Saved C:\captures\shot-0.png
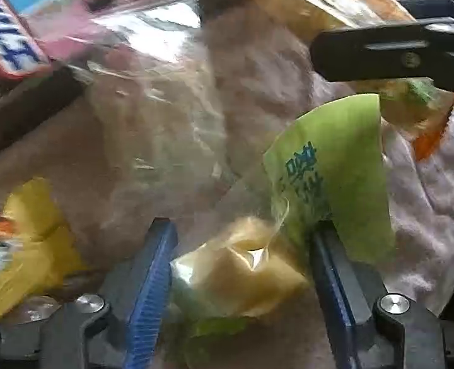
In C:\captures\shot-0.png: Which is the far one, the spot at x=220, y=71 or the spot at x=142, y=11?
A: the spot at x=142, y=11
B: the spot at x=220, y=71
B: the spot at x=220, y=71
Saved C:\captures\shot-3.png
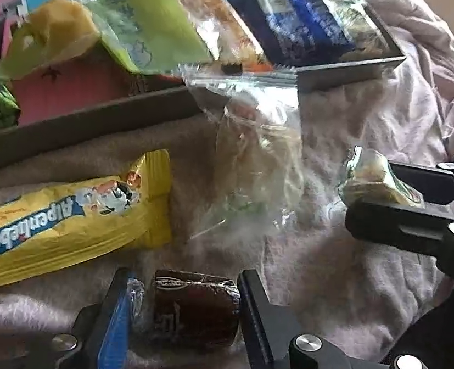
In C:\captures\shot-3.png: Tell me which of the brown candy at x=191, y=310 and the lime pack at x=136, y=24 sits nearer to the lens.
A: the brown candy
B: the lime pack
A: the brown candy
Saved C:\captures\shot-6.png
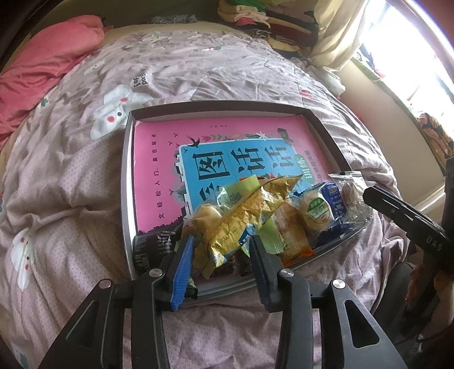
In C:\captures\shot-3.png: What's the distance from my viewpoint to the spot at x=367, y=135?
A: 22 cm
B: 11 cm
A: 22 cm
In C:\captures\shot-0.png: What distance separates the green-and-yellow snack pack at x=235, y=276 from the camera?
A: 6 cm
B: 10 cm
B: 10 cm
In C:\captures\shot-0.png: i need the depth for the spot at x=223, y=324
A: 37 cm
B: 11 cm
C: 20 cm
B: 11 cm
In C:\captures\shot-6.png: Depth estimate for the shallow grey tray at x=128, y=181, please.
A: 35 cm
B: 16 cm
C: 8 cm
B: 16 cm
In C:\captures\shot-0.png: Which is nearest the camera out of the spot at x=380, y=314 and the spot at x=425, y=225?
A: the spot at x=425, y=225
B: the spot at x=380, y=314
B: the spot at x=380, y=314
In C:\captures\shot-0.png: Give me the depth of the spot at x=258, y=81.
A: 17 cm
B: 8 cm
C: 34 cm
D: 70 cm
A: 17 cm
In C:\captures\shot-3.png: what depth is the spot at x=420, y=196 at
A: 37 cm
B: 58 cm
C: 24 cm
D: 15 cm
D: 15 cm
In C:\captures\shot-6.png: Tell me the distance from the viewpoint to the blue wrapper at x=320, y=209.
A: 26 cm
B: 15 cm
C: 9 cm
B: 15 cm
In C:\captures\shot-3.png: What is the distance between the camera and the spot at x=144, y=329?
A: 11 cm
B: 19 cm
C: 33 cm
A: 11 cm
